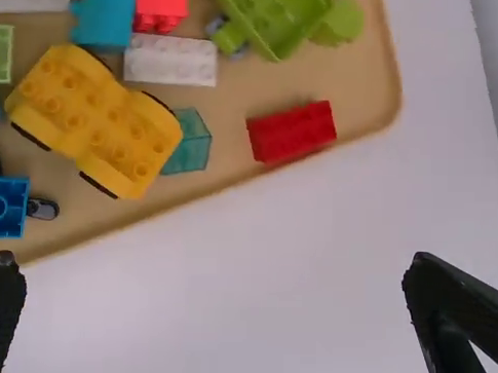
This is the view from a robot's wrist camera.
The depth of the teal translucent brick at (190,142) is 26.0 cm.
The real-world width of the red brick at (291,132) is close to 3.6 cm.
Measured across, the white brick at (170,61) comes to 3.2 cm.
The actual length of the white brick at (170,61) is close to 6.3 cm.
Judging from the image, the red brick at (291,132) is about 6.6 cm long.
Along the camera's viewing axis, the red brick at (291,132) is 29.1 cm out.
